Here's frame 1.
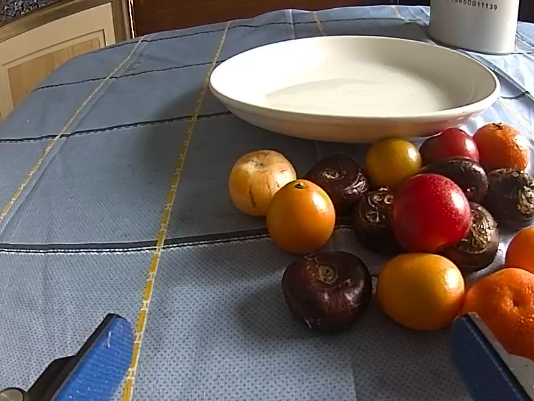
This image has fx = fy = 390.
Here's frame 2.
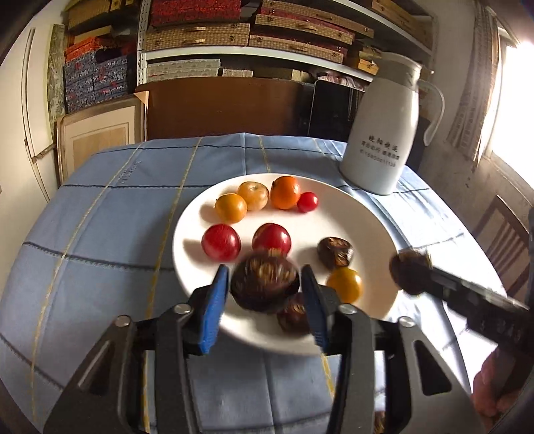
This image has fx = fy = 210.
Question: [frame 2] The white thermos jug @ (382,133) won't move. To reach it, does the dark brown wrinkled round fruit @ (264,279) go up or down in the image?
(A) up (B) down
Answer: A

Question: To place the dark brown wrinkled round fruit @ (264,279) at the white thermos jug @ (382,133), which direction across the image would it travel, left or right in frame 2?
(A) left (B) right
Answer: B

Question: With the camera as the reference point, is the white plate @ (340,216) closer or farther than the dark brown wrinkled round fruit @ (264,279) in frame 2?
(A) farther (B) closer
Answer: A

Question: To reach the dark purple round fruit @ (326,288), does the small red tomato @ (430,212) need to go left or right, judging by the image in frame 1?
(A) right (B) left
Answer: B

